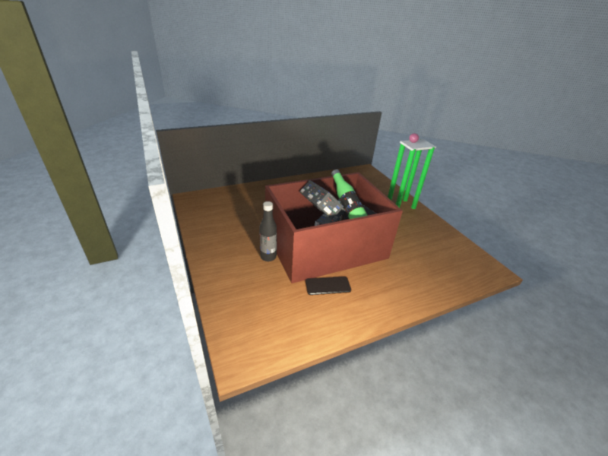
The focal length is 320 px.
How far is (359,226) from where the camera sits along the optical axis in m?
1.076

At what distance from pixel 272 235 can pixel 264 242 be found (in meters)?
0.045

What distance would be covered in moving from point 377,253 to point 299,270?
309 millimetres

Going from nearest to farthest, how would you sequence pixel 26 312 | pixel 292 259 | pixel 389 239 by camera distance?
pixel 292 259 < pixel 389 239 < pixel 26 312

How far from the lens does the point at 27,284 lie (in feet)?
6.267

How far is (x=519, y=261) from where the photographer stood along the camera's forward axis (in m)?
2.352

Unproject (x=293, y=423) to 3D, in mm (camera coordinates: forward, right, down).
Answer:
(1385, -44, 837)

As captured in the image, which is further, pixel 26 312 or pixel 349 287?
pixel 26 312

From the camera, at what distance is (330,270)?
1149mm

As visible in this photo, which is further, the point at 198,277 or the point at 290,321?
the point at 198,277

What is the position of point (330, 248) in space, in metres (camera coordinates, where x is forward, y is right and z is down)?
(1.082, 0.090, 0.067)

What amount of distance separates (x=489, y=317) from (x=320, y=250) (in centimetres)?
142.1

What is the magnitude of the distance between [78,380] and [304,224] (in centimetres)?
125.7

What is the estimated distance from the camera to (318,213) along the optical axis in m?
1.364

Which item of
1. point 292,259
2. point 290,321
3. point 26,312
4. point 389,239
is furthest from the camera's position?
point 26,312

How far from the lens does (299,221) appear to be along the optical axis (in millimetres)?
1348

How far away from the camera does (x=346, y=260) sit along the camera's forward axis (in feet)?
3.771

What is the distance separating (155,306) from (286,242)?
1.169 metres

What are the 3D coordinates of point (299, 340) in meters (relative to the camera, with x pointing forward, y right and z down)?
(0.931, -0.014, 0.324)

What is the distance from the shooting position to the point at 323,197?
3.599 ft

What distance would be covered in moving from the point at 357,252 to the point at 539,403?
1.230 m

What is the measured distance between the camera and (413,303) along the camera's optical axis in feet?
3.506
